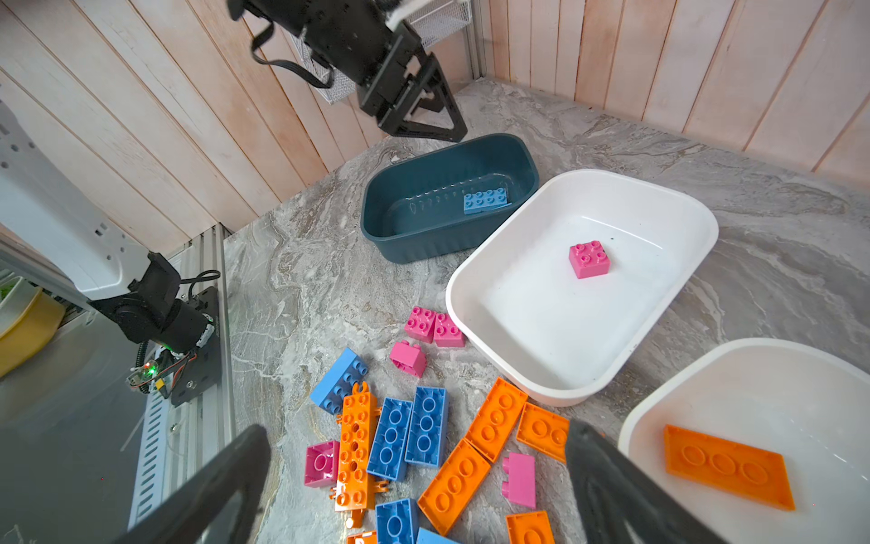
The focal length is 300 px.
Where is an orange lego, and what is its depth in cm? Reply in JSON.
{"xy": [730, 473], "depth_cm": 21.2}
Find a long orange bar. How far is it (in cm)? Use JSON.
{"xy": [355, 452], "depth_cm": 29.3}
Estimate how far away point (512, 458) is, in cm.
24.3
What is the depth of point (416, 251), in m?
0.42
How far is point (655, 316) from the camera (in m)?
0.24
